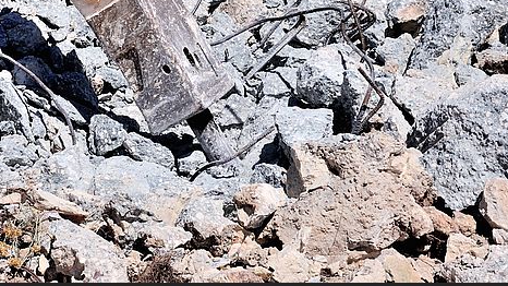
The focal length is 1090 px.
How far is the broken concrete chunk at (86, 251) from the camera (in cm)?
351.6
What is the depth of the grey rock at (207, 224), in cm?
375.2
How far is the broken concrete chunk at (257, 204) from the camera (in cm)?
383.6
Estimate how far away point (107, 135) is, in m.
4.359
